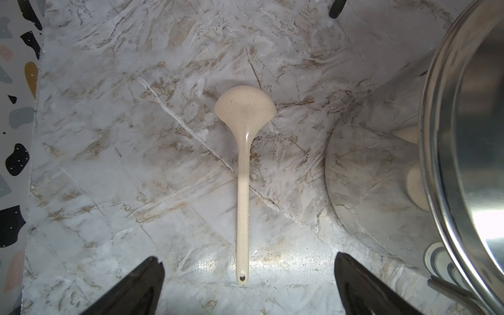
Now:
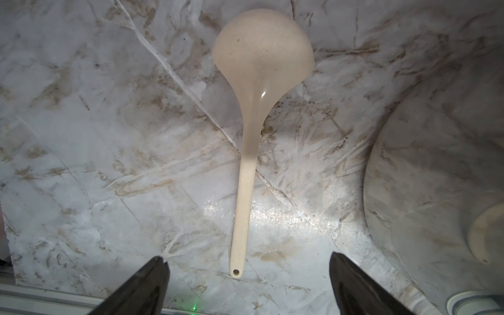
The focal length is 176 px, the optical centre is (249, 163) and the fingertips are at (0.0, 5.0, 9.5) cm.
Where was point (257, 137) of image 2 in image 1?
[247, 160]
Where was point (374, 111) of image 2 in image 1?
[321, 136]
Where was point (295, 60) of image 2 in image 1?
[264, 108]
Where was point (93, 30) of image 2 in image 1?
[131, 105]
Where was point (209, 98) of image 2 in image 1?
[211, 139]
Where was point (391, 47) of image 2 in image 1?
[321, 99]
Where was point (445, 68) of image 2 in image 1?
[354, 106]
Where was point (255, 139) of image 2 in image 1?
[247, 162]
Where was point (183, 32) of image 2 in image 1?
[192, 101]
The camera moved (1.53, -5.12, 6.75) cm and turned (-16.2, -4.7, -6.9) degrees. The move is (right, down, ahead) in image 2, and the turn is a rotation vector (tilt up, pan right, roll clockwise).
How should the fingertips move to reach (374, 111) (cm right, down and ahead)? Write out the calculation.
In image 1: (321, 136)
Lens distortion: small
Without the rotation = (321, 136) rotated by (16.2, 4.7, 6.9) degrees = (352, 90)
Shift in x = 352 - 374 = -22 px
Pixels from centre = 352 - 249 = 103 px
Depth = (focal length * move right - pixels from centre * move ahead) / shift = (176 * 1.53 - 103 * 6.75) / (-22) = (269.28 - 695.25) / (-22) = -425.97 / (-22) = 19.4 cm
Right of the camera: about 13.8 cm
Down from the camera: about -5.4 cm
Offset = (right, down, depth) - fingertips = (13.8, -5.4, 19.4) - (0.0, 5.0, 9.5) = (13.8, -10.4, 9.9) cm
Would closing now pinch that exact spot? no
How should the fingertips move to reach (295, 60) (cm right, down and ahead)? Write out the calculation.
In image 1: (264, 108)
Lens distortion: small, but non-square pixels can throw off triangulation
Depth by eye: about 13.3 cm
Right of the camera: about 3.5 cm
Down from the camera: about -7.3 cm
Offset = (right, down, depth) - fingertips = (3.5, -7.3, 13.3) - (0.0, 5.0, 9.5) = (3.5, -12.3, 3.8) cm
Would closing now pinch that exact spot? no
